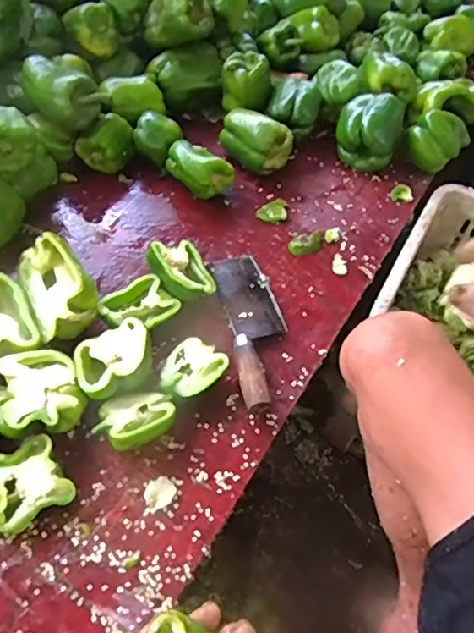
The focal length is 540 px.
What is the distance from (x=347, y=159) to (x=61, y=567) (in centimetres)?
67.2

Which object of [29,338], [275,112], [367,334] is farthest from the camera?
[275,112]

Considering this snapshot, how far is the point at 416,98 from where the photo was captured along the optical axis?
883 mm

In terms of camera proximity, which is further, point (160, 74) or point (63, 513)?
point (160, 74)

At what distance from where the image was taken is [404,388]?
0.48 meters

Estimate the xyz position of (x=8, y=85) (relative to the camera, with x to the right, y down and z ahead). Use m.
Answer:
(-0.330, -0.333, 0.776)

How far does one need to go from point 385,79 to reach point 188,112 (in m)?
0.32

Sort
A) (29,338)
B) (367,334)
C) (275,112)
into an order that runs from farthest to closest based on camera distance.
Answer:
(275,112) → (29,338) → (367,334)

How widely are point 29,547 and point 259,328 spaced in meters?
0.33

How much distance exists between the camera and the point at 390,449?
0.51 meters

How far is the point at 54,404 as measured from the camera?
0.53 metres

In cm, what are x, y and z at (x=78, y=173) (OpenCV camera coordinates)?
(-23.0, -20.7, 78.2)

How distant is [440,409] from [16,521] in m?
0.39

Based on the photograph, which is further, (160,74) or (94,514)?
(160,74)

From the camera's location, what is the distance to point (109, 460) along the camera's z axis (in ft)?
1.81

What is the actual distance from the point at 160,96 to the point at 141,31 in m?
0.13

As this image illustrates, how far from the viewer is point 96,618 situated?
18.47 inches

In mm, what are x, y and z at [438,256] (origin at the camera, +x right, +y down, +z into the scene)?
(331, -98, 883)

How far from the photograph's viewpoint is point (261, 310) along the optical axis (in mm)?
671

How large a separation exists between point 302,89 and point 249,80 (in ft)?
0.27

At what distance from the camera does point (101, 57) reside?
811 mm

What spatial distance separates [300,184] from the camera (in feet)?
2.69

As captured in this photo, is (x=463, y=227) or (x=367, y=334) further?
(x=463, y=227)
